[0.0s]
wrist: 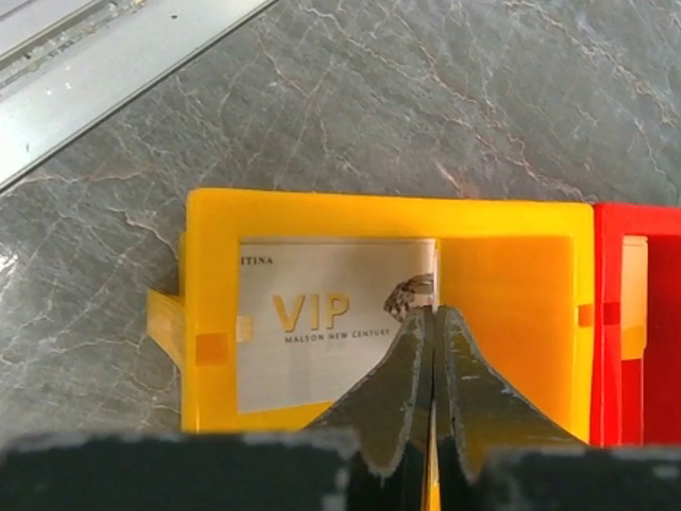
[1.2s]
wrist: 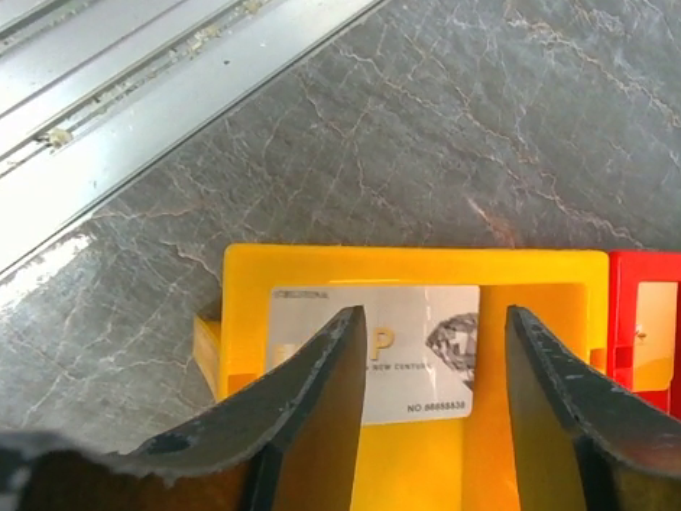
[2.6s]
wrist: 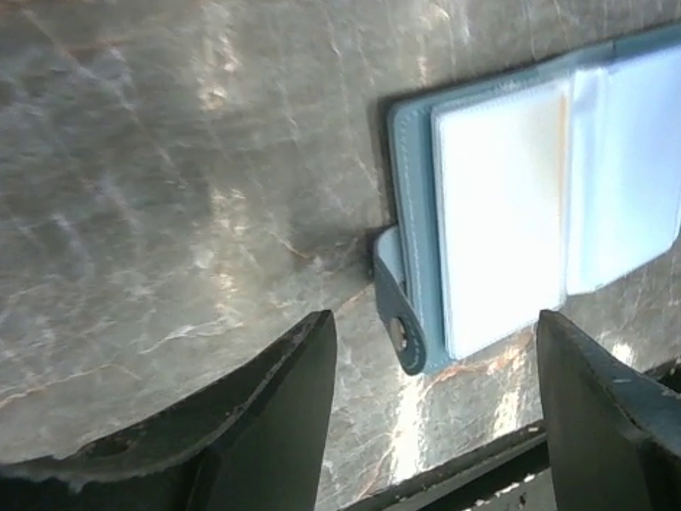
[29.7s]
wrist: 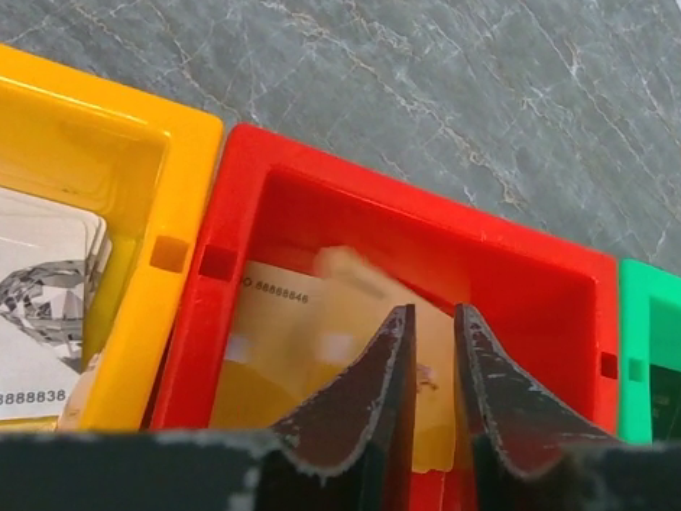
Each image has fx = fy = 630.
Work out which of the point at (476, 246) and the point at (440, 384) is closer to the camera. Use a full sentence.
Comparing how far the point at (476, 246) and the point at (440, 384) are from the camera, the nearer is the point at (476, 246).
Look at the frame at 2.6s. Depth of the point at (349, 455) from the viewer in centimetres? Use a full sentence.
Relative to the camera, the point at (349, 455) sits at a depth of 23.9 cm.
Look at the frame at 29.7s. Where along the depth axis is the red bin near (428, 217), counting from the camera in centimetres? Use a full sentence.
The distance from the camera to the red bin near (428, 217) is 16.2 cm.
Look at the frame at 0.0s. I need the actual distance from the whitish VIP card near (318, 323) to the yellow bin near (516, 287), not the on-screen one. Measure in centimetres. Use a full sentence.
Between the whitish VIP card near (318, 323) and the yellow bin near (516, 287), the distance is 6.8 cm.
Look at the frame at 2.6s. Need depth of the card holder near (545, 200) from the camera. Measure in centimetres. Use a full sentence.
The card holder near (545, 200) sits 22.2 cm from the camera.
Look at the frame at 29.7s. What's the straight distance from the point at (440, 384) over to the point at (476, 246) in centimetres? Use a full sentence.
From the point at (440, 384) to the point at (476, 246) it is 6.3 cm.
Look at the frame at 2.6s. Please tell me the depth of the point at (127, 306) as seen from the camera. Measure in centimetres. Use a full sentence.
The point at (127, 306) lies at roughly 17.6 cm from the camera.
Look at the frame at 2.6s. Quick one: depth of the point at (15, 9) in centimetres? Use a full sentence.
The depth of the point at (15, 9) is 13.9 cm.
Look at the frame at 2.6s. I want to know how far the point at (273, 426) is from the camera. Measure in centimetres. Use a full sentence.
The photo places the point at (273, 426) at a depth of 9.4 cm.
